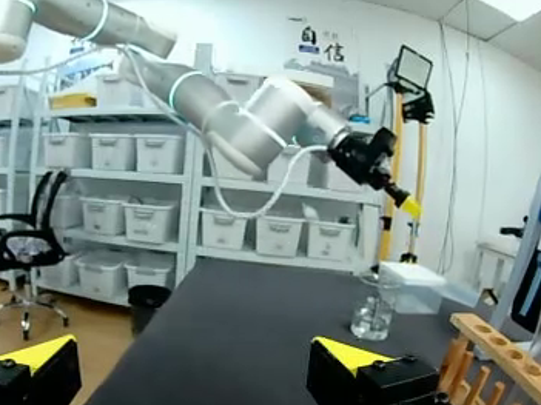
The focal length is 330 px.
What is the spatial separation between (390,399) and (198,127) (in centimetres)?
55.9

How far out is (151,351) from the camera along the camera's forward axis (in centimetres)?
31.7

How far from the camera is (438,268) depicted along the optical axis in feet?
7.997

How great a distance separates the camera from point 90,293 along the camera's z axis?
1855 mm

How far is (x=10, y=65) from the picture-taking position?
2.230m

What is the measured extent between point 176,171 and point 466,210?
235.8 centimetres

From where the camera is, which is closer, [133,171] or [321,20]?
[133,171]

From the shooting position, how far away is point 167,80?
0.586m

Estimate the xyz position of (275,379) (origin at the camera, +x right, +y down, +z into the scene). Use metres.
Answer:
(0.013, 0.182, 0.304)

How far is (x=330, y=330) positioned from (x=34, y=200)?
197.2 cm

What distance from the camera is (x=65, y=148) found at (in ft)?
5.856

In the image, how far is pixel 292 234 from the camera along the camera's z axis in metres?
1.871

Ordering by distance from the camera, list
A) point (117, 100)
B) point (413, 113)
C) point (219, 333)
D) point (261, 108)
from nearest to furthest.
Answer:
point (219, 333), point (261, 108), point (117, 100), point (413, 113)

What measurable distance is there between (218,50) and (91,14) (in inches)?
81.63

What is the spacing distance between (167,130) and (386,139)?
6.484ft

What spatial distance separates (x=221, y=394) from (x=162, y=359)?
3.31 inches

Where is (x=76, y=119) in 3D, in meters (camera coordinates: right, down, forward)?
(-1.390, -0.650, 2.034)

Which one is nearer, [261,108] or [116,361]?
[261,108]

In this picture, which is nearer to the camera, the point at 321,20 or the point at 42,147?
the point at 42,147

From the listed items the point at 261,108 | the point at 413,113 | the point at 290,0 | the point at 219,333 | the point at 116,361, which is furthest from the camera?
the point at 290,0

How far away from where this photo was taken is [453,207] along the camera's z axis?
2.437m

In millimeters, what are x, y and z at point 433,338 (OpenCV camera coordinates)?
(268, 199, 434)

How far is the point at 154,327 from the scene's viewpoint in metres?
0.381
